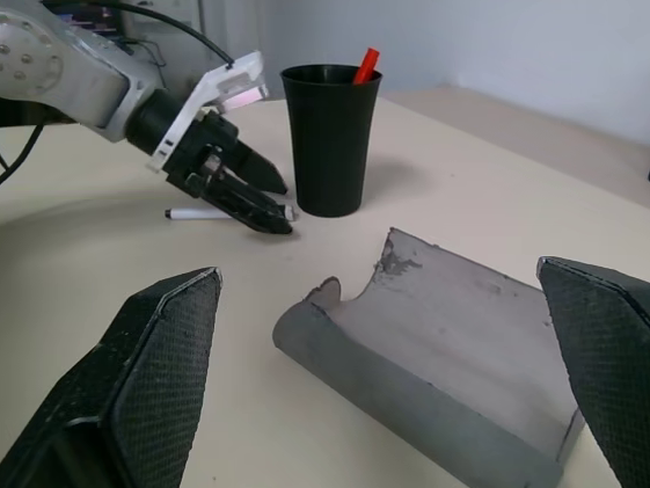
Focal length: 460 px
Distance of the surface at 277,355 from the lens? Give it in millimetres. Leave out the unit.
263
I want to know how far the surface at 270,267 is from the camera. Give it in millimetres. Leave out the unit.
337
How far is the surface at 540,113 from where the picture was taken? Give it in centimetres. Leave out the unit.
71.0
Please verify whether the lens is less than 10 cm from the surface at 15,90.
no
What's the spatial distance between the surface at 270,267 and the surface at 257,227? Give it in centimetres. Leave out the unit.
4.3
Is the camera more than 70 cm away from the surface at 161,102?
no
